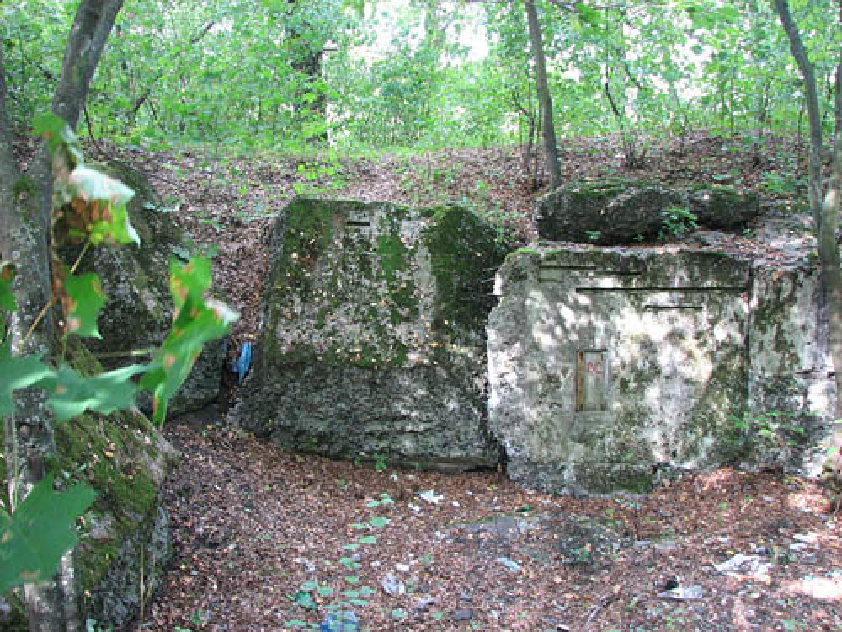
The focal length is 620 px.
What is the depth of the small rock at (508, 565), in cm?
426.8
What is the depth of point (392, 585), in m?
3.898
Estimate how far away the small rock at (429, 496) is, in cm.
517.2
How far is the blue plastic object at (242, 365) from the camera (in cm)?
581.6
